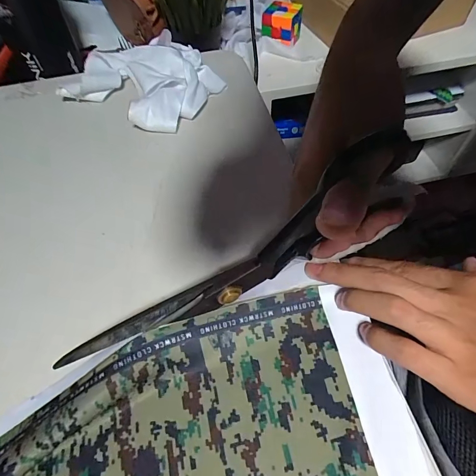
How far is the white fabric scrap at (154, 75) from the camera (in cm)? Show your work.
Opposite edges: (57, 93), (225, 83)
Physical size ≈ 18.2 cm
Apparent size = sqrt((225 - 57)^2 + (93 - 83)^2) = 168 px
Focal length ≈ 330 px
Depth = focal length * physical size / apparent size = 330 * 18.2 / 168 = 35.8 cm
